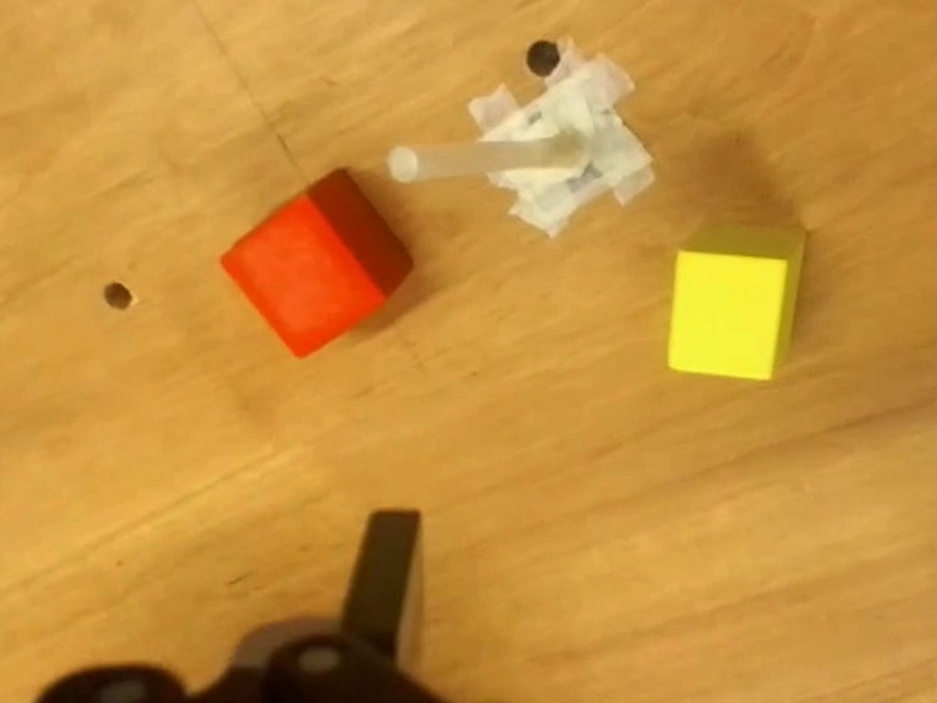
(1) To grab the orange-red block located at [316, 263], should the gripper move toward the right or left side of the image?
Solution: left
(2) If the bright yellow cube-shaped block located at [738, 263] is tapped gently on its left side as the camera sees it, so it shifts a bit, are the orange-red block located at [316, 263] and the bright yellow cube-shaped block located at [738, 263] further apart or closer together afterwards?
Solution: further apart
